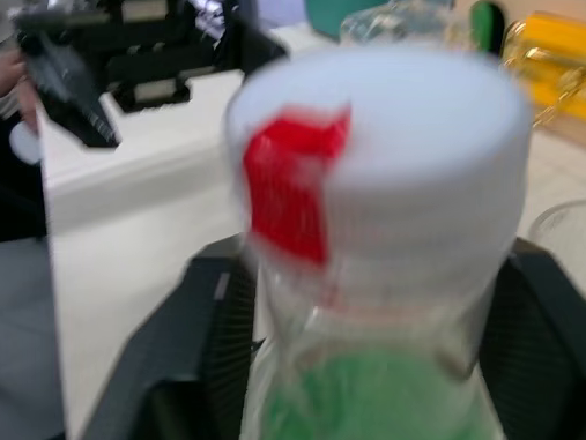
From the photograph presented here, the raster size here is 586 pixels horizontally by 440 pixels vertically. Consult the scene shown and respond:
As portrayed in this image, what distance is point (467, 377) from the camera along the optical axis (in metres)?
0.076

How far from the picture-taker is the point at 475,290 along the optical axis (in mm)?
69

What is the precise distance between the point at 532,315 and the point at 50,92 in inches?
6.25

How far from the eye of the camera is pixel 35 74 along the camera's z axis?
0.528 ft

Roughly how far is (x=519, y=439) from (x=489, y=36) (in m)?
0.437

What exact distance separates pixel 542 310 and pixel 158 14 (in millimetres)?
187

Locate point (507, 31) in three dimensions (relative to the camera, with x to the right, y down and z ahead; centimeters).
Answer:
(20.2, -17.7, 41.0)

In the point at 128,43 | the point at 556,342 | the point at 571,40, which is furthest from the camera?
the point at 571,40

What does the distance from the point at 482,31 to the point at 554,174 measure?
0.526 feet

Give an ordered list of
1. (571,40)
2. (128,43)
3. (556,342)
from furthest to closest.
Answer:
(571,40) > (128,43) > (556,342)

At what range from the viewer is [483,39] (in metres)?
0.423

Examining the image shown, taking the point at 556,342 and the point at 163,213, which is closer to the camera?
the point at 556,342

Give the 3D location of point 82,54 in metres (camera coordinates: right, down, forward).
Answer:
(-0.084, -0.066, 0.181)

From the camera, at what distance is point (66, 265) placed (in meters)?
0.313

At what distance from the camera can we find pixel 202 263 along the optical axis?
0.073 m

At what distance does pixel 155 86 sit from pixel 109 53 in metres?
0.023

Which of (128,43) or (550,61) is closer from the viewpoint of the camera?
(128,43)

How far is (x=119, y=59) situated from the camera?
19.1 centimetres

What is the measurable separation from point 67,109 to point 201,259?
10.8 cm

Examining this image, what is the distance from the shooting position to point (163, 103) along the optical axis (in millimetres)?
215

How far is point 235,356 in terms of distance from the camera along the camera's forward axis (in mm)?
68

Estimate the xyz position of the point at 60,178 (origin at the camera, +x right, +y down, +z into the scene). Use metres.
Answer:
(-0.202, -0.037, 0.402)

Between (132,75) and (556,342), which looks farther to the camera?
(132,75)
